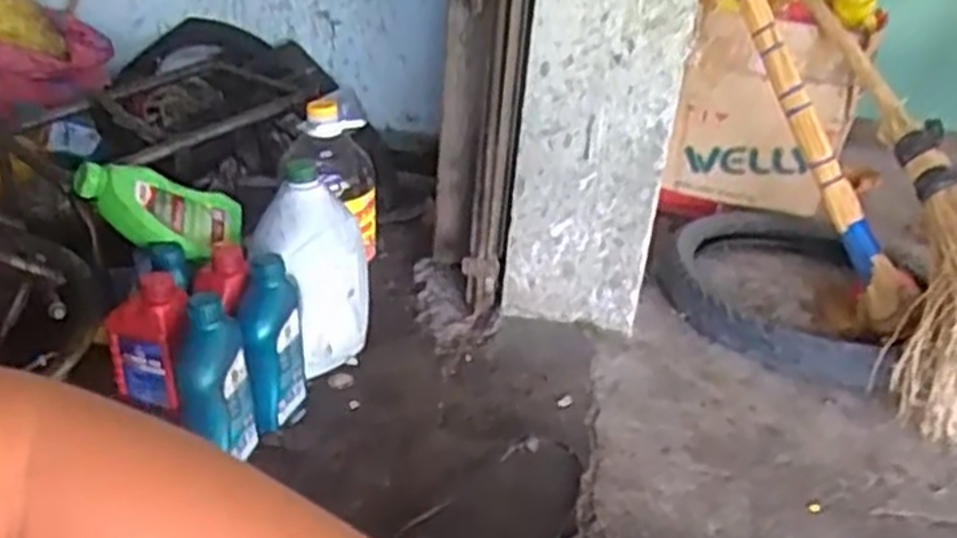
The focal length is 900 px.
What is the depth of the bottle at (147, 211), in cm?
122.7
